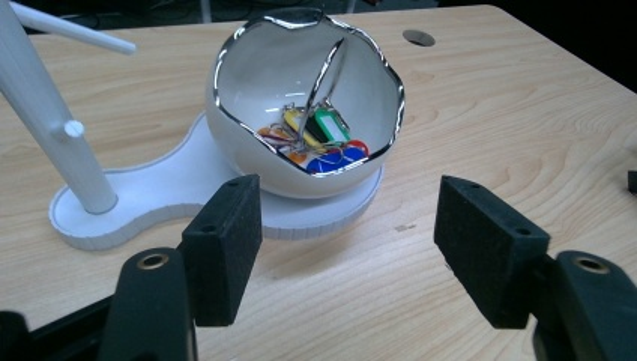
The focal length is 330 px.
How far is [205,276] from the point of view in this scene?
7.1 cm

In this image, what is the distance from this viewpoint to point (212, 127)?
201 mm

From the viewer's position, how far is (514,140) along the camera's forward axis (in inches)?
14.08

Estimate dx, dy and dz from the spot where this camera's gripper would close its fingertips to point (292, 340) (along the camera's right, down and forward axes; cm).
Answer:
(-2.6, 9.0, 8.5)

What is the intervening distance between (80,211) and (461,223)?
0.774ft

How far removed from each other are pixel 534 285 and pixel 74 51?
0.435 m

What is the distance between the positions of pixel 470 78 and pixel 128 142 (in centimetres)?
40.6

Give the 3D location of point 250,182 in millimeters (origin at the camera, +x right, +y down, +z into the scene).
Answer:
(-19, 1, 92)

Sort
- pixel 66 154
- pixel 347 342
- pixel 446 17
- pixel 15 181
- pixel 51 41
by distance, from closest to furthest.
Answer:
pixel 66 154 < pixel 347 342 < pixel 15 181 < pixel 51 41 < pixel 446 17

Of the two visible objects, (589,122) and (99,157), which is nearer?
(99,157)

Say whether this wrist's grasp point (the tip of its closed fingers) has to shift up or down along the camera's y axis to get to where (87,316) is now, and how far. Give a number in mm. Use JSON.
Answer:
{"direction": "down", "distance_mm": 18}

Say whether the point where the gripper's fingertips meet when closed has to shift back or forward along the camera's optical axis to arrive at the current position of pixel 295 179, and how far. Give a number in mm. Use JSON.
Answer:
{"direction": "forward", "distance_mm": 81}

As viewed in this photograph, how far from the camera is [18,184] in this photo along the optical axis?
0.235 metres

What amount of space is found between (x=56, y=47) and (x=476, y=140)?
45.5cm

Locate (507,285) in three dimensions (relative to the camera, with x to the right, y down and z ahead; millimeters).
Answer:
(41, 23, 71)

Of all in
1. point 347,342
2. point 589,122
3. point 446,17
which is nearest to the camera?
point 347,342

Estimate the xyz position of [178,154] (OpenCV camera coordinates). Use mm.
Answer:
(-112, -21, 259)

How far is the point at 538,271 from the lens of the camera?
0.069m

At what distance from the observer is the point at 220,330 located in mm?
196

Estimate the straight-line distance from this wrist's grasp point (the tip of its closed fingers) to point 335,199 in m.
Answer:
0.141

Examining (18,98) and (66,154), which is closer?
(18,98)

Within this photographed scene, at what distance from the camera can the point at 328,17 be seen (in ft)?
0.773

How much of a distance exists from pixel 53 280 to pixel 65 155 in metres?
0.082

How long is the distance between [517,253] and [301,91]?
0.234m

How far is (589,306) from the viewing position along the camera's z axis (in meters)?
0.053

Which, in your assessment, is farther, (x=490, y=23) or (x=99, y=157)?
(x=490, y=23)

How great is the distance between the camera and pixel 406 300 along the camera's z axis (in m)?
0.225
